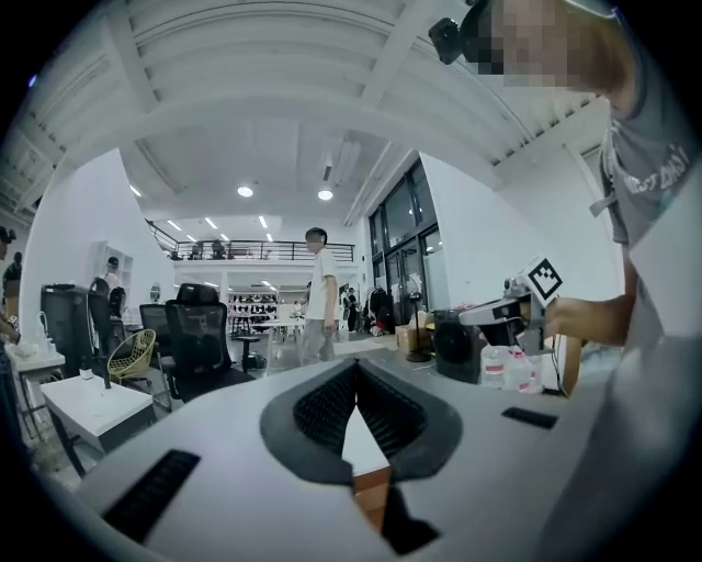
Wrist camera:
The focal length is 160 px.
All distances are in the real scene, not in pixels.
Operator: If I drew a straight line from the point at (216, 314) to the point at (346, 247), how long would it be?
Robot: ~630 cm.
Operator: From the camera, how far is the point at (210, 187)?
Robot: ~462 cm.
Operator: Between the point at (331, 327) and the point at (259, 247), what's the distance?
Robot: ~642 cm.
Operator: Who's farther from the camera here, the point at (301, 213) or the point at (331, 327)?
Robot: The point at (301, 213).
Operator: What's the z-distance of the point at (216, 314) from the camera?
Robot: ~116 cm.
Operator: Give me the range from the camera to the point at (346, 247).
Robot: ~716 cm.
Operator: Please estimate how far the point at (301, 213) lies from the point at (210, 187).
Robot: ~383 cm.
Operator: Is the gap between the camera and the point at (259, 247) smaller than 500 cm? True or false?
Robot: False.
